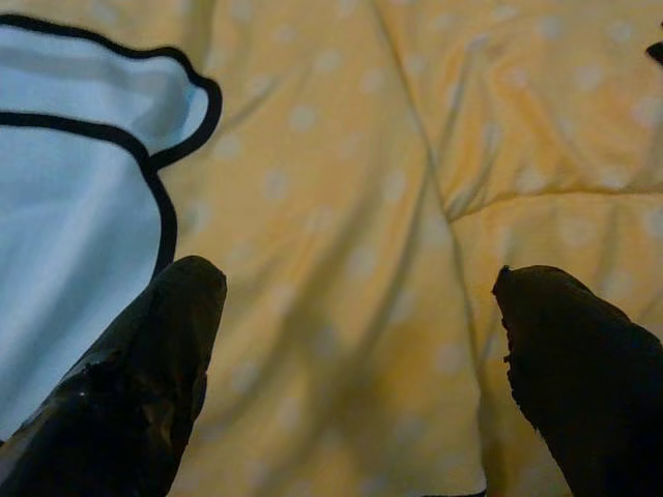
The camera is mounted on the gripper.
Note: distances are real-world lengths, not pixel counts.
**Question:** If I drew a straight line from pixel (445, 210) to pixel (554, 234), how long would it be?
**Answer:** 4.1 centimetres

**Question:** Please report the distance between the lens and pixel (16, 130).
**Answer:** 13.9 centimetres

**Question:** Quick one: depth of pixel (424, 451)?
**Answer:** 15.4 centimetres

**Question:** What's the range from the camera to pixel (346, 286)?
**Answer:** 15.1 centimetres

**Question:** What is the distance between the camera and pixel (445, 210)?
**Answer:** 15.9 centimetres

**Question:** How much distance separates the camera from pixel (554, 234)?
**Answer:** 15.4 centimetres

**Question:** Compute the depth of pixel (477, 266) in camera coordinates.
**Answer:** 15.7 centimetres

